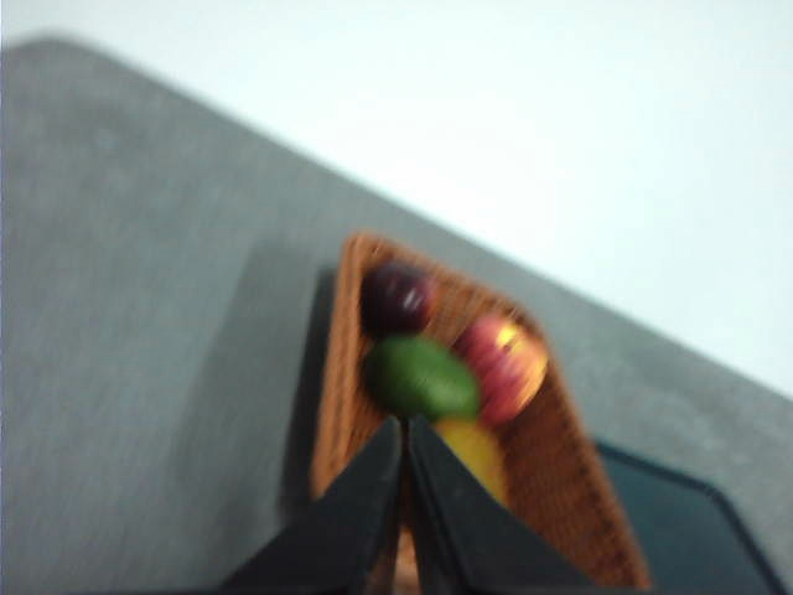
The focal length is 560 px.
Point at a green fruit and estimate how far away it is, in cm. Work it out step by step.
Position in the image: (419, 376)
Opposite edges: (365, 369), (477, 384)
Size in pixels = √((477 - 365)² + (384 - 369)²) = 113 px
True size ≈ 7.6 cm
Distance = focal length × true size / size in pixels = 560 × 7.6 / 113 = 37.7 cm
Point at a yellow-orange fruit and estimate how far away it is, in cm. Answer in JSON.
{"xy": [477, 453], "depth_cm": 32.0}
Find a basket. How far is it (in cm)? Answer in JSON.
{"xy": [564, 471], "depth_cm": 37.6}
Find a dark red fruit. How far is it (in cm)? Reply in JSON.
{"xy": [397, 298], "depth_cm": 42.1}
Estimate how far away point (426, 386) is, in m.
0.354
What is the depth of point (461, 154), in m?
0.734
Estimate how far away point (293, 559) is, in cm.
7.2
